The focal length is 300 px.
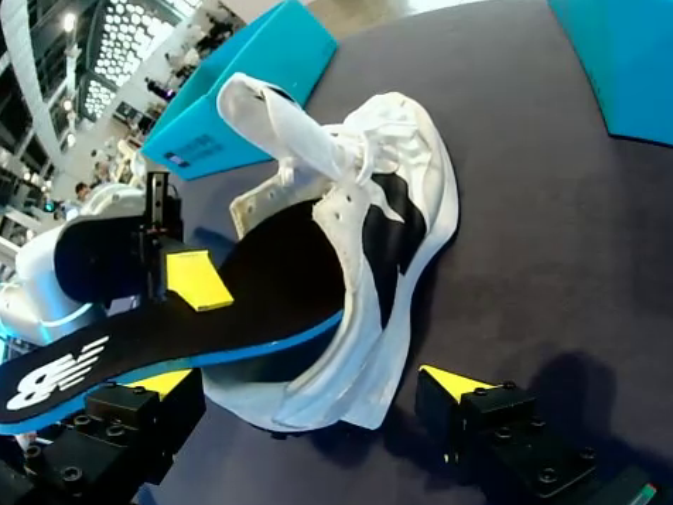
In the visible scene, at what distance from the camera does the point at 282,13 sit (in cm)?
36.9

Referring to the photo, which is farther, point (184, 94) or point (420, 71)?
point (184, 94)

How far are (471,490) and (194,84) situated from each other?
34.47 inches

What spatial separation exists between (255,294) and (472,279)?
147 mm

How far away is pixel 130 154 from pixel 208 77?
7.156ft

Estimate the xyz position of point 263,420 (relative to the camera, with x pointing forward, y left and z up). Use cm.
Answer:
(13.3, 3.6, -8.7)

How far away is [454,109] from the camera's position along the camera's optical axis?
0.869 feet

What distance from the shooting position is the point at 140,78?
487.8cm

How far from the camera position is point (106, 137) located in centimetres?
495.3

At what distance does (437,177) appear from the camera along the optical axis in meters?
0.20

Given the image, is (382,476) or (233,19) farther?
(233,19)

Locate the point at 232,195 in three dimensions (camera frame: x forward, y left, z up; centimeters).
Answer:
(44.9, 16.5, 9.2)

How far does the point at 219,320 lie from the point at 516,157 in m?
0.25

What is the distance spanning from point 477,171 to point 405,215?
0.10 meters

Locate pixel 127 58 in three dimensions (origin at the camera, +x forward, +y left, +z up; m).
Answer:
(4.398, 4.553, 4.492)

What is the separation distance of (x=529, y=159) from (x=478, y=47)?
201mm

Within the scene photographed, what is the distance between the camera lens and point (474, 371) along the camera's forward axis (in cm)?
16.8

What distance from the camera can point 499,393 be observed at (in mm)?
75

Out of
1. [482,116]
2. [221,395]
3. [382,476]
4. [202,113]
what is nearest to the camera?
[221,395]

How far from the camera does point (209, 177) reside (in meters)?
0.55

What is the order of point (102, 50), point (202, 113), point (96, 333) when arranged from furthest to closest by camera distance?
point (102, 50), point (202, 113), point (96, 333)

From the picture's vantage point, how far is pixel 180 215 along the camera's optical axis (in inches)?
7.87

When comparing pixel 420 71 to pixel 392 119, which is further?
pixel 420 71
